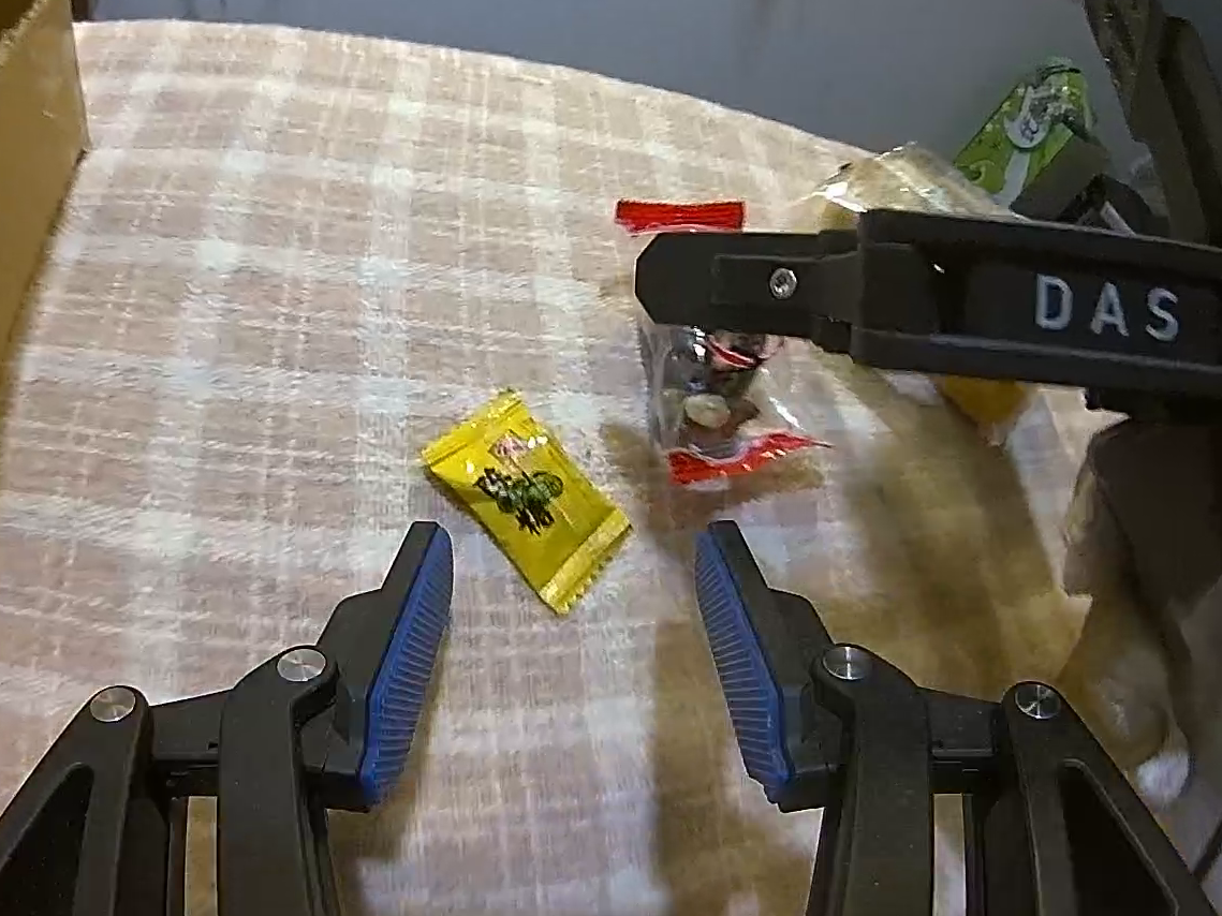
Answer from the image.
Question: will need to grip the yellow packet at pixel x=500, y=461, how wide is it
Report lengths in cm. Format: JSON
Answer: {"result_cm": 2.4}

Question: How distant is the red-ended packet at pixel x=721, y=417 from the yellow packet at pixel x=500, y=461? Report lengths in cm. Format: JSON
Answer: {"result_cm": 5.7}

Question: How long is the yellow packet at pixel x=500, y=461 please? Report lengths in cm. Format: JSON
Answer: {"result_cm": 4.5}

